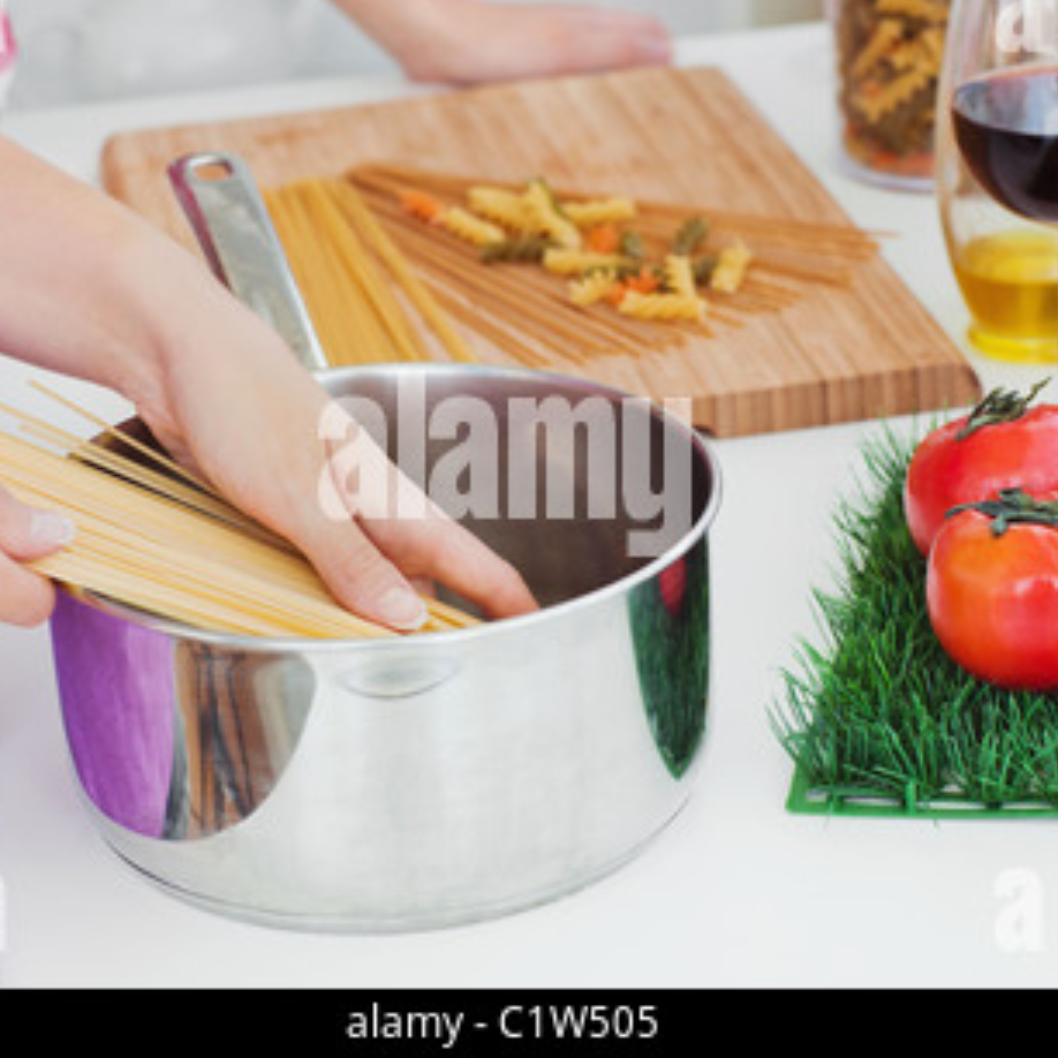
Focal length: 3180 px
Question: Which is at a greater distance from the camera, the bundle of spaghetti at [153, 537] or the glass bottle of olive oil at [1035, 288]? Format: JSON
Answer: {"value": "glass bottle of olive oil"}

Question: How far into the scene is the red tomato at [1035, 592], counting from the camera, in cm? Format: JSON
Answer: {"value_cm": 93.0}

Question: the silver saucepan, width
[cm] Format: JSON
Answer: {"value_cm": 19.2}

